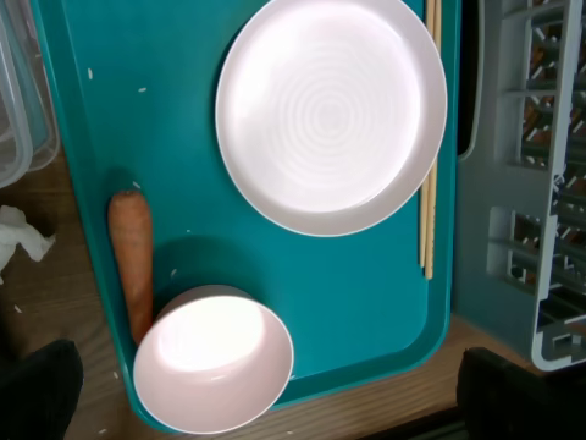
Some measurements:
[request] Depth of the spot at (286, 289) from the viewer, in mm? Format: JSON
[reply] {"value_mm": 347}
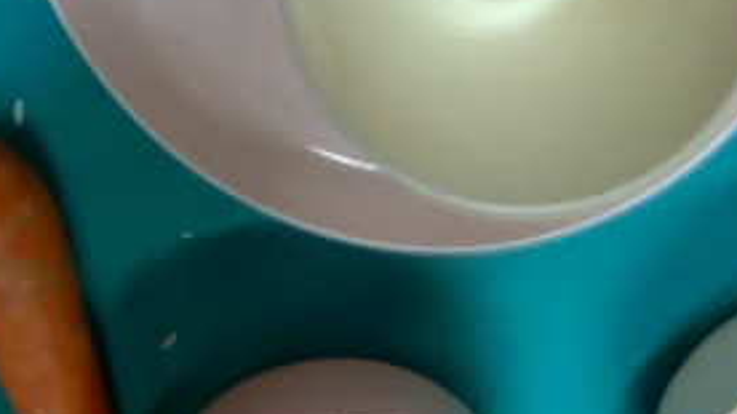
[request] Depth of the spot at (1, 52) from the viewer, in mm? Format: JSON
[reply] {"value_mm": 225}
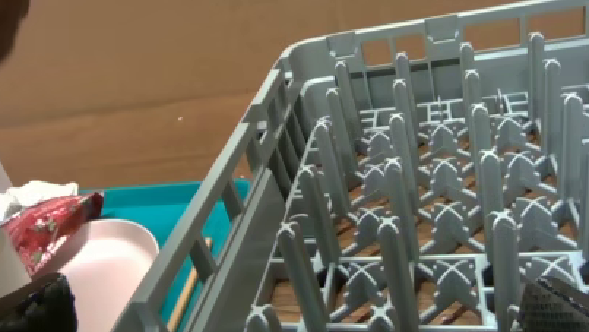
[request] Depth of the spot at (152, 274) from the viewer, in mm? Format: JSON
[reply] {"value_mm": 231}
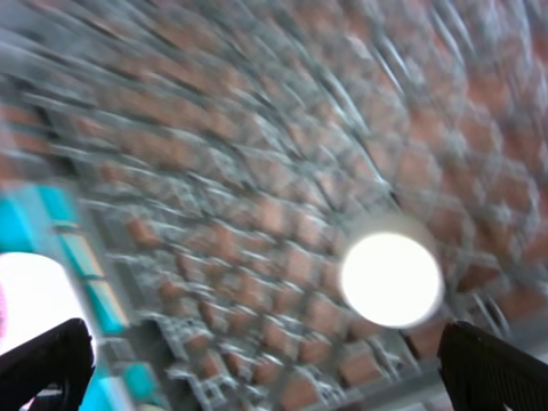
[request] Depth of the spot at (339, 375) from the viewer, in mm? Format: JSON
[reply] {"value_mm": 343}
